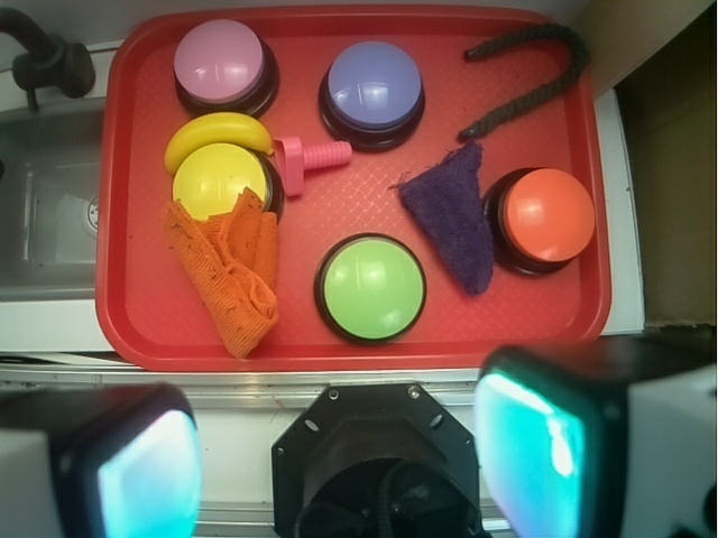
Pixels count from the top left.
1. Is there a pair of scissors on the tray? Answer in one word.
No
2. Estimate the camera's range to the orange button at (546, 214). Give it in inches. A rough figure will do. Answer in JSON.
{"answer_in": 11}
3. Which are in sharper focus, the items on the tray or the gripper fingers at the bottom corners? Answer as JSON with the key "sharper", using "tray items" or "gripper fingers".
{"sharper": "tray items"}
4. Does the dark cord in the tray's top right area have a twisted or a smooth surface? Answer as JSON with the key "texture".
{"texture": "twisted"}
